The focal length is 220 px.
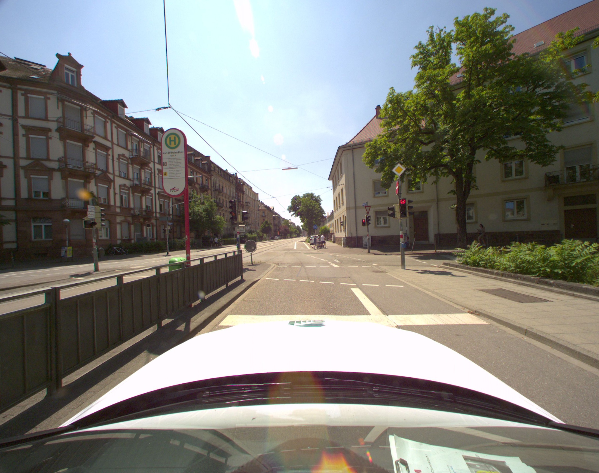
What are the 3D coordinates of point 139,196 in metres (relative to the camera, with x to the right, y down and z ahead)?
(-21.65, -4.99, 29.58)

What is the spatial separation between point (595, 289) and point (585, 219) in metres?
16.4

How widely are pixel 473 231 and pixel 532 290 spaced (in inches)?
615

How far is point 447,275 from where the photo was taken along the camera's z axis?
7816mm

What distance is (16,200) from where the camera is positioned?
64.7ft

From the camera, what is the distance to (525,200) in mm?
16569

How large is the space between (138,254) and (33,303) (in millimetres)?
22369

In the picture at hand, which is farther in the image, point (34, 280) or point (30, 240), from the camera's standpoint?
point (30, 240)

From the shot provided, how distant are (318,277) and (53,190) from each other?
27.2 metres

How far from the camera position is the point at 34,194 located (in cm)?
2030

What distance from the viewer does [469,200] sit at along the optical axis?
18494mm

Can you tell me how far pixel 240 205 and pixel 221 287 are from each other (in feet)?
230

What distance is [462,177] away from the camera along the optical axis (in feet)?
50.8

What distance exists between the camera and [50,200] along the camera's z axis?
20423mm

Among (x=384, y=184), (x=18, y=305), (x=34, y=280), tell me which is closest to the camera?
(x=18, y=305)

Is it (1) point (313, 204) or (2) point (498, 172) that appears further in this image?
(1) point (313, 204)

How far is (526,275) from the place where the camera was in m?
6.03

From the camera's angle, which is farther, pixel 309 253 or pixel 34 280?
pixel 309 253

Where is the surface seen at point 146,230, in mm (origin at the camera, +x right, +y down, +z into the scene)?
(-21572, -600, 30772)

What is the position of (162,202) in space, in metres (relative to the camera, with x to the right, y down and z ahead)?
(-21.38, -4.83, 34.02)

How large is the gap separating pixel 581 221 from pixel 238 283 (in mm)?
22105

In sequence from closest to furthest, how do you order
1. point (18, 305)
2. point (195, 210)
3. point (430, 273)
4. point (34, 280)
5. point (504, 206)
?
point (18, 305) → point (430, 273) → point (34, 280) → point (504, 206) → point (195, 210)

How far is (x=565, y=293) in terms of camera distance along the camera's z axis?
16.1 ft
